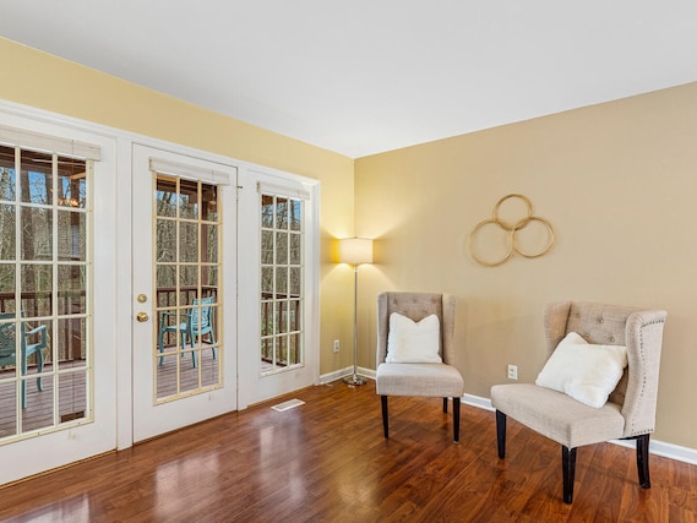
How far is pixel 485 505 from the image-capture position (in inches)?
79.5

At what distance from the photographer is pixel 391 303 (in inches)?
134

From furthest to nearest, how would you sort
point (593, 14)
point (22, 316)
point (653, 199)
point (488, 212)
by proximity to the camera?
point (488, 212) → point (653, 199) → point (22, 316) → point (593, 14)

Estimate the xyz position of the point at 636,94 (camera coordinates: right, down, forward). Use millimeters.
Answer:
(2004, -1161, 2666)

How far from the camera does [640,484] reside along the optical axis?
220 cm

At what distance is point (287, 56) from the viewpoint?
2.27 meters

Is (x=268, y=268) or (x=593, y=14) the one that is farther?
(x=268, y=268)

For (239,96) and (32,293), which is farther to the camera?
(239,96)

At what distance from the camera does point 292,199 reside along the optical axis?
3702mm

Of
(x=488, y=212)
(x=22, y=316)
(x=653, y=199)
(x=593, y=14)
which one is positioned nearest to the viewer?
(x=593, y=14)

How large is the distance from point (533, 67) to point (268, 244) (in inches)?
95.7

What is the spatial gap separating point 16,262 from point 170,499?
5.16 feet

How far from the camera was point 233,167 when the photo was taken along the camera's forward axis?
3.20 metres

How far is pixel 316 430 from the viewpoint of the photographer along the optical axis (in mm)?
2877

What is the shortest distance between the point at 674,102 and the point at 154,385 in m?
4.07

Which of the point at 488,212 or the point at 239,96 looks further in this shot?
the point at 488,212

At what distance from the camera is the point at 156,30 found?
2025 millimetres

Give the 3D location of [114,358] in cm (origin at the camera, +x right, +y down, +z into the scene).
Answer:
(-155, 64, 253)

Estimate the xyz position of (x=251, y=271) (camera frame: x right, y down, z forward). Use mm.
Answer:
(-846, 85, 3336)

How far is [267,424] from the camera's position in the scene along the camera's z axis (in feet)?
9.79

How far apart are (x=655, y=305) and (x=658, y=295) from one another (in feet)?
0.23

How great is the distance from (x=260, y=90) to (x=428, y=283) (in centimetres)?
225

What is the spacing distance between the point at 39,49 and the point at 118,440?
2.45 m
